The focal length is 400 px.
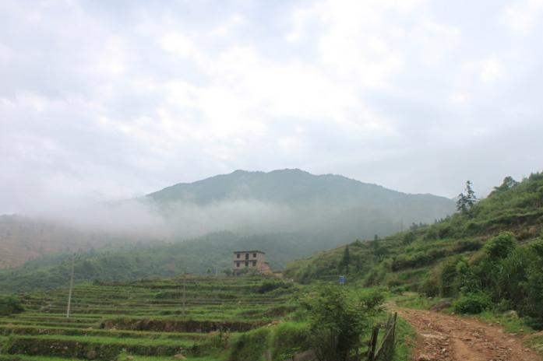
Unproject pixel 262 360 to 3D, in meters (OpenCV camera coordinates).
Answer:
(-0.37, 7.91, 17.37)

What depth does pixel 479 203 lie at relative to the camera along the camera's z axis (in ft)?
221

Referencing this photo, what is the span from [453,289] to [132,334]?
21.7 metres

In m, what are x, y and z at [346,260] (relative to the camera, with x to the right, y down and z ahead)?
(12.49, 13.34, 65.87)

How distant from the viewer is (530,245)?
17947mm

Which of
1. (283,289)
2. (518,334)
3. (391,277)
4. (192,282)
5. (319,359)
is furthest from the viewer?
(192,282)

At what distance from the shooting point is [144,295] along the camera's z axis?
62559mm

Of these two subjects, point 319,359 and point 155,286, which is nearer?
point 319,359

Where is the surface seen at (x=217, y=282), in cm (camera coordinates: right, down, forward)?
(-1012, 1920, 7477)

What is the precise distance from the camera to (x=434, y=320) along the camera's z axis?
18.6 metres

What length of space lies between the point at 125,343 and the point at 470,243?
35.2 m

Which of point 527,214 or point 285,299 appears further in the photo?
point 285,299

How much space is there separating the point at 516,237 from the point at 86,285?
7193cm

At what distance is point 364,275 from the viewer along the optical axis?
182 ft

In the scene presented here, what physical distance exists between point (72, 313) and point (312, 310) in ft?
163

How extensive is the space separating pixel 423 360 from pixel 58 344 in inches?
930

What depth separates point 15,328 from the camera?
109 ft

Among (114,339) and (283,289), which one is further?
(283,289)

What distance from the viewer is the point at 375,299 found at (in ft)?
33.8

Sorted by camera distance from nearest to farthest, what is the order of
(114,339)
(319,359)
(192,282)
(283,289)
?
(319,359)
(114,339)
(283,289)
(192,282)

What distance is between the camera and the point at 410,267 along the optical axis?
148 feet

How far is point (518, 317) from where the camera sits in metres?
15.5

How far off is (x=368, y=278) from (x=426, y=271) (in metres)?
12.2
